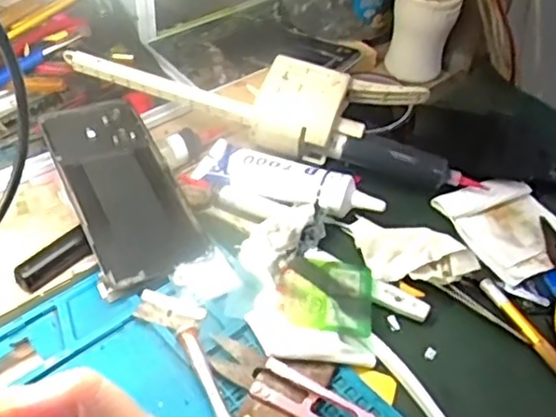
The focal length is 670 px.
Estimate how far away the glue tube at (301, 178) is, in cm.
47.7
